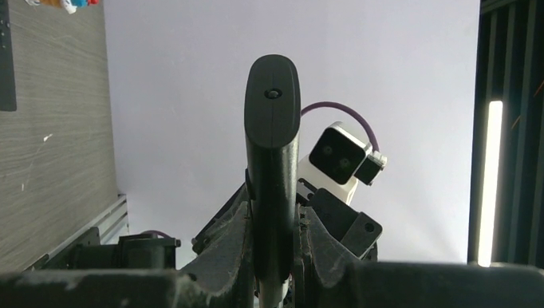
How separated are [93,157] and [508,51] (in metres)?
2.619

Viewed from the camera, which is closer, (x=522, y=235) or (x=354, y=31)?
(x=354, y=31)

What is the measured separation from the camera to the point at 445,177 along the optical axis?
93.3 cm

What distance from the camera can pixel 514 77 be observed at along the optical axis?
2.282m

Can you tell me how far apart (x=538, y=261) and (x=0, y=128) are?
2.744m

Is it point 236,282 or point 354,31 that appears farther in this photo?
point 354,31

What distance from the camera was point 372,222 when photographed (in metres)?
0.265

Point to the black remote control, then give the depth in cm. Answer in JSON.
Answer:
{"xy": [272, 133], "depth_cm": 8.2}

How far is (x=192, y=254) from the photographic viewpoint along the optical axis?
2.802ft

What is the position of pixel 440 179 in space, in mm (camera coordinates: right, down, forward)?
(468, 72, 932)

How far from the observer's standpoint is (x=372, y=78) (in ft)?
2.862

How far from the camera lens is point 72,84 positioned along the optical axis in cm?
56.6

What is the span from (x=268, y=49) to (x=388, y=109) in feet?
1.131

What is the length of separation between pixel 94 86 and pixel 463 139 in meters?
0.906

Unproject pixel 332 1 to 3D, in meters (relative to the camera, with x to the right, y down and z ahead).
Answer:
(0.146, -0.366, 0.836)

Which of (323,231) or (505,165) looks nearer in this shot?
(323,231)

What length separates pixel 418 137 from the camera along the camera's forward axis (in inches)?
35.77

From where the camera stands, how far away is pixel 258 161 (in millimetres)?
85
